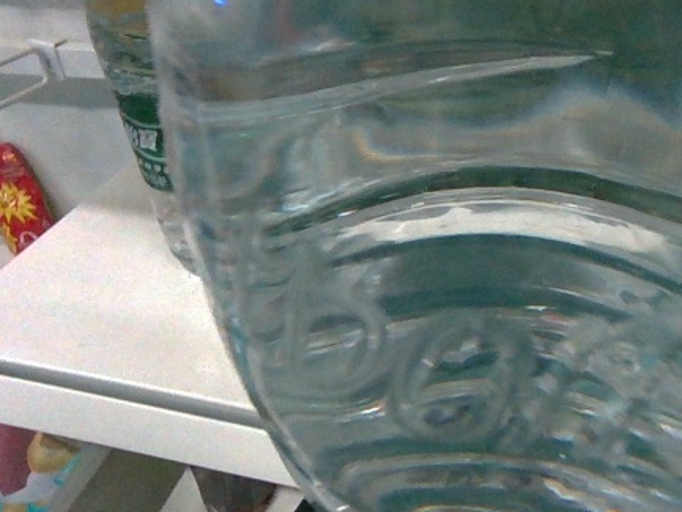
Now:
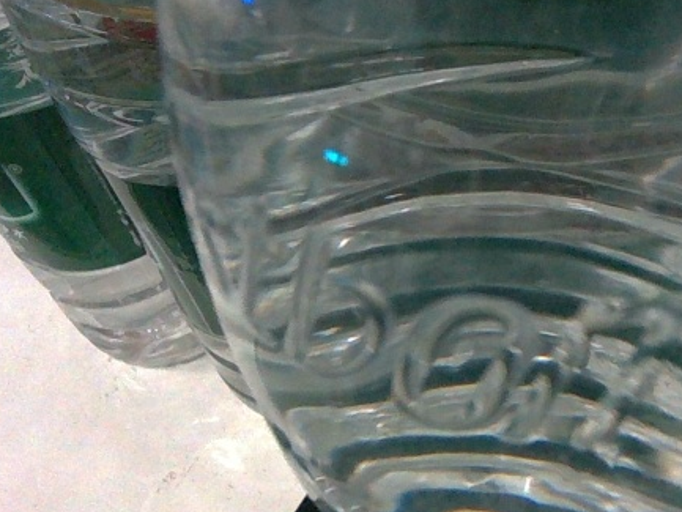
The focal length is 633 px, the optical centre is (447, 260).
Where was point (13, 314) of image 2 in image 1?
[111, 264]
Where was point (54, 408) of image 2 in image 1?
[155, 306]
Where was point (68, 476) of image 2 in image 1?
[174, 336]
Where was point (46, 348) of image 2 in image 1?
[141, 279]
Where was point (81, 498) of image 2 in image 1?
[185, 345]
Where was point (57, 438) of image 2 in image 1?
[161, 320]
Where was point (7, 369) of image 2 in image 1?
[116, 291]
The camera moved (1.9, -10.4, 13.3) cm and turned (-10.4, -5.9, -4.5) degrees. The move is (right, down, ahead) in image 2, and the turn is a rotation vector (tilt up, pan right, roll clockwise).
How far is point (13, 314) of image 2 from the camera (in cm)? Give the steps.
Match in image 1: (111, 264)
Lens distortion: small
Corrected for the turn = (111, 264) rotated by (10.4, 5.9, 4.5) degrees = (190, 127)
Disparity in y = 127 - 314 = -187 px
Pixels from centre = 127 - 260 = -133 px
Depth = (focal length * move down - pixels from centre * move ahead) / disparity = (633 * (-10.4) - (-133) * 13.3) / (-187) = (-6583.2 - (-1768.9)) / (-187) = -4814.3 / (-187) = 25.7 cm
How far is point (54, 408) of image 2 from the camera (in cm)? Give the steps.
Match in image 1: (155, 306)
Lens distortion: small
Corrected for the turn = (155, 306) rotated by (10.4, 5.9, 4.5) degrees = (231, 171)
Disparity in y = 171 - 408 = -237 px
Pixels from centre = 171 - 260 = -89 px
Depth = (focal length * move down - pixels from centre * move ahead) / disparity = (633 * (-10.4) - (-89) * 13.3) / (-237) = (-6583.2 - (-1183.7)) / (-237) = -5399.5 / (-237) = 22.8 cm
